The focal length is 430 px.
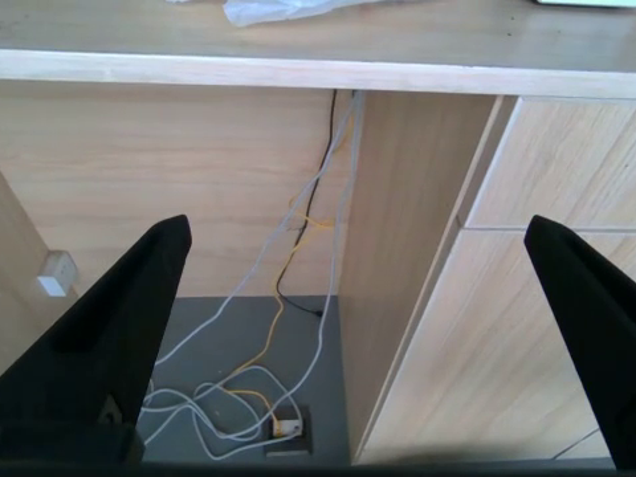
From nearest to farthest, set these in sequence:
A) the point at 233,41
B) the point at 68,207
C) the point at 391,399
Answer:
the point at 233,41 → the point at 391,399 → the point at 68,207

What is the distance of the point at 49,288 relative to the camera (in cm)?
107.4

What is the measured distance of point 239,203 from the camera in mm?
990

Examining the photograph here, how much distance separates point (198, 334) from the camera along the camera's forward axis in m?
1.165

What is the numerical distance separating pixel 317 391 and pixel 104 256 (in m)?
0.641

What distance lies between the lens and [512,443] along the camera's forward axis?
0.826m

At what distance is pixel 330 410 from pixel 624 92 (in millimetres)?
942

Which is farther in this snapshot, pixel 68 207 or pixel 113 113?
pixel 68 207

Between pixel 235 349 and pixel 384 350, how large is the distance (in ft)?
1.960

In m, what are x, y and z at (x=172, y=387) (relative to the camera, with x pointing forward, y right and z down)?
(1.077, -0.358, 0.370)

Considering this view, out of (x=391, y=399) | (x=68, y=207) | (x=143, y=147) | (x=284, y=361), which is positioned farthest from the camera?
(x=284, y=361)

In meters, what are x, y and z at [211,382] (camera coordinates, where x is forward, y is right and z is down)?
(1.088, -0.266, 0.361)

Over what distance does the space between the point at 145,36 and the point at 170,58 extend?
29 mm

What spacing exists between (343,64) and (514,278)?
299mm

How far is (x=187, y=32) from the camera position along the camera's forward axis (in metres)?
0.292

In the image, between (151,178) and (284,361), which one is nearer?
(151,178)

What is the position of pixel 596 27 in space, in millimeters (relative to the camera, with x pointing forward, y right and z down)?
(311, 201, -153)

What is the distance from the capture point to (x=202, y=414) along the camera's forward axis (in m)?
1.042

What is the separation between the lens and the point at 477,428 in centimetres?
75.6

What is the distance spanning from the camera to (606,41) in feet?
0.981

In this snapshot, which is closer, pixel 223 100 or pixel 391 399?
pixel 391 399

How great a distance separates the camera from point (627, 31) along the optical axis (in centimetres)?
30.7

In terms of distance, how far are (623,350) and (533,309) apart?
0.457 meters
